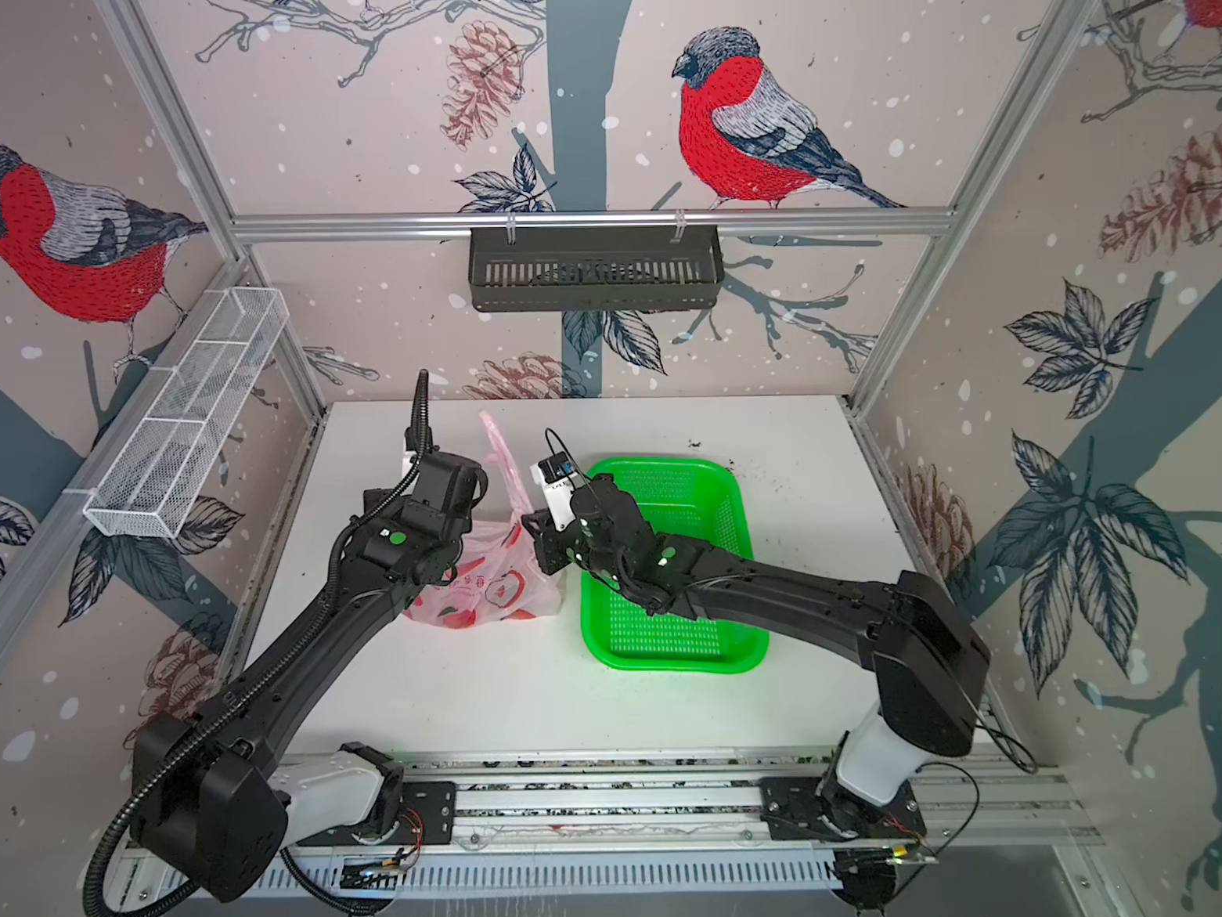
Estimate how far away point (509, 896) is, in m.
0.689
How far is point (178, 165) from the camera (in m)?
0.865
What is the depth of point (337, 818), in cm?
58.6
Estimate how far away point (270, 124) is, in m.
0.866
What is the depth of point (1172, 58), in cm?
62.3
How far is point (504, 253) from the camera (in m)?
0.958
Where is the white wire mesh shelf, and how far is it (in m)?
(186, 409), 0.810 m
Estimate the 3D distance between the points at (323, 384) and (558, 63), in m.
0.788
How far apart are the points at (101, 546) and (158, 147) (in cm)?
57.5
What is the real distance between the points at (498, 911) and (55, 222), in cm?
96.5
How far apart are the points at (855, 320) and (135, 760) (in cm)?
124.5
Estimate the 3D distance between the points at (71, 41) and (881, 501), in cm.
140.1
